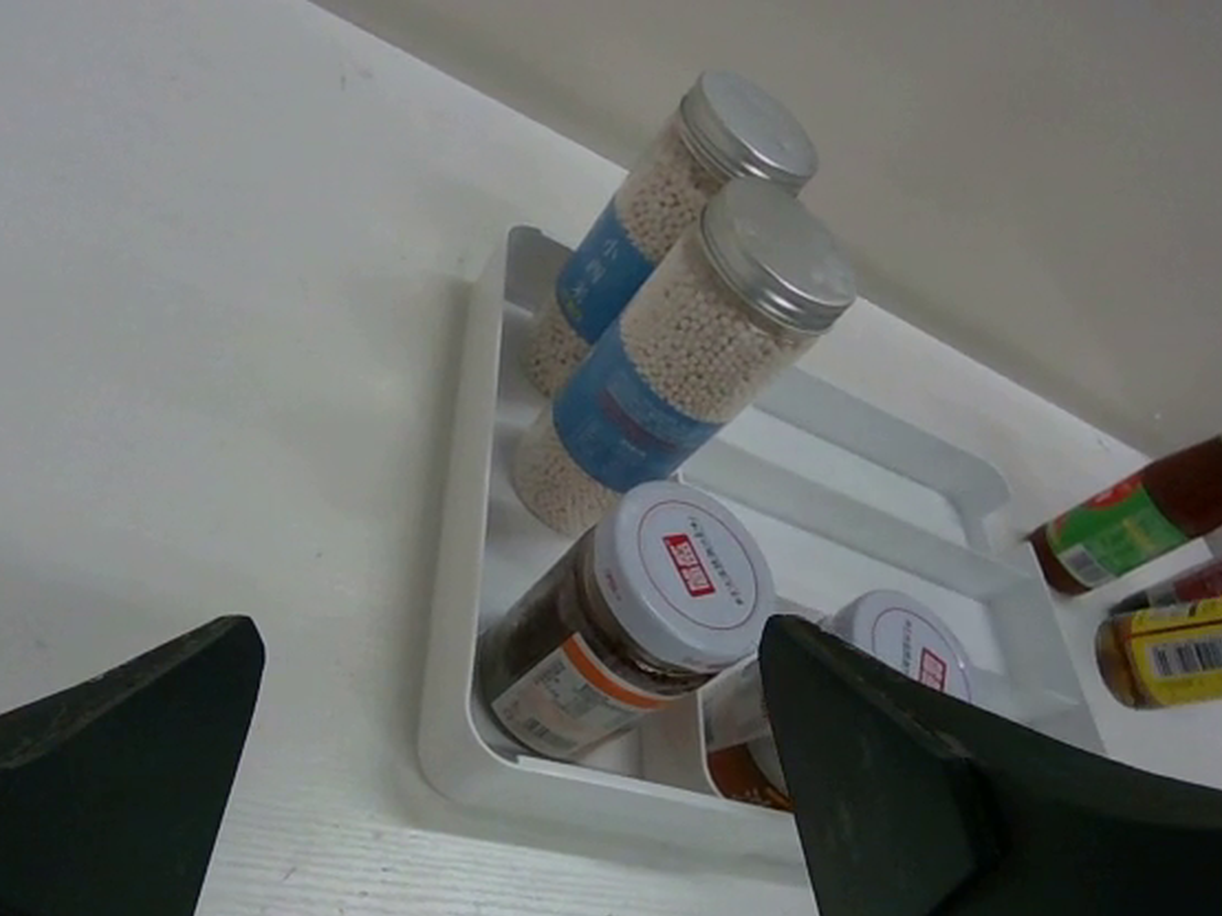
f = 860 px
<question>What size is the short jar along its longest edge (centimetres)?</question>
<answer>10.7 centimetres</answer>
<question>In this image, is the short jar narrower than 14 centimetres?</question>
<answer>yes</answer>
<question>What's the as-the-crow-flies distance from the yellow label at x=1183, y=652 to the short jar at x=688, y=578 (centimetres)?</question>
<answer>39.5 centimetres</answer>
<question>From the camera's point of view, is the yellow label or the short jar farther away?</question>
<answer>the yellow label</answer>
